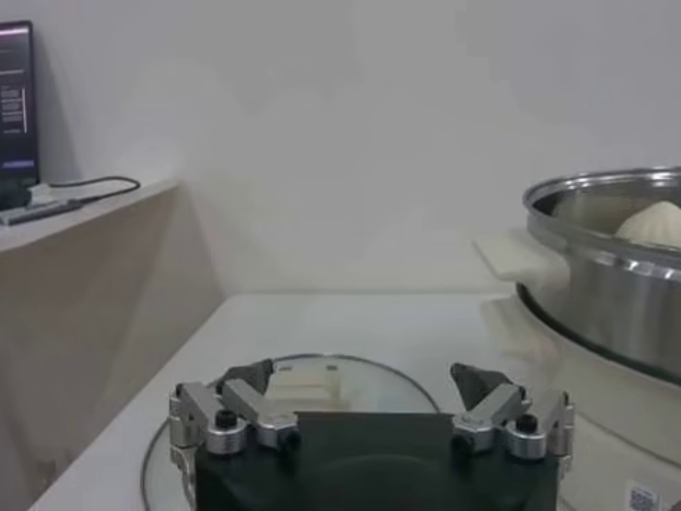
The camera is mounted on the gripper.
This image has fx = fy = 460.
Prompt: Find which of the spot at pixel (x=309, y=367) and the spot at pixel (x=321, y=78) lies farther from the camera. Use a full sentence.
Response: From the camera's viewpoint, the farther of the spot at pixel (x=309, y=367) and the spot at pixel (x=321, y=78) is the spot at pixel (x=321, y=78).

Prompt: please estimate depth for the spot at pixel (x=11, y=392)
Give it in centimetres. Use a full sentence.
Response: The depth of the spot at pixel (x=11, y=392) is 96.1 cm.

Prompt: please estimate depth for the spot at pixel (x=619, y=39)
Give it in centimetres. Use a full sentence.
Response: Measured from the camera, the spot at pixel (x=619, y=39) is 59.6 cm away.

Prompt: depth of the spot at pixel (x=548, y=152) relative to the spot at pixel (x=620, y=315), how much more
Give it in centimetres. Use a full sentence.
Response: Behind the spot at pixel (x=620, y=315), at a greater camera distance, sits the spot at pixel (x=548, y=152), by 39.3 cm.

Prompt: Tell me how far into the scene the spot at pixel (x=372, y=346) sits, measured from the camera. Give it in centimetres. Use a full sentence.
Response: The z-distance from the camera to the spot at pixel (x=372, y=346) is 59.0 cm.

